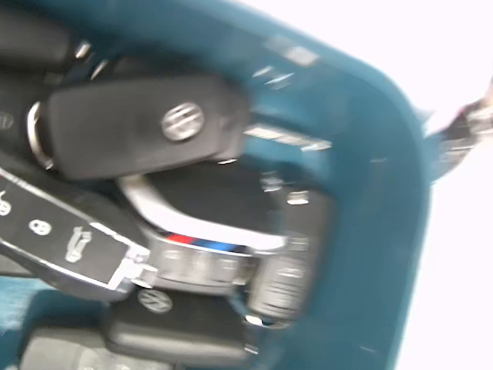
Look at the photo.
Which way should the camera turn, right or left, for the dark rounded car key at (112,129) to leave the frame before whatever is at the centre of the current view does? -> right
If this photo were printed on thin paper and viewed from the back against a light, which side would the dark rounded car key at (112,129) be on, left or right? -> right
